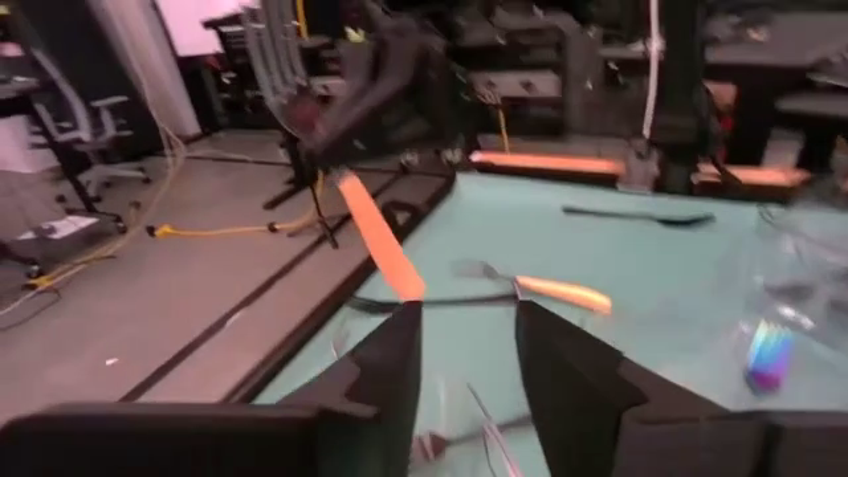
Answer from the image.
(1) What is the projected distance from the fingertips to the orange handle near 578,296 along the approach direction (mm)? A rough figure will do. Just the number.
Solution: 341
(2) Sideways distance, fingertips to the orange handle near 578,296 (mm)? A rough figure will do. Just the number. Count right as positive.
Solution: 159
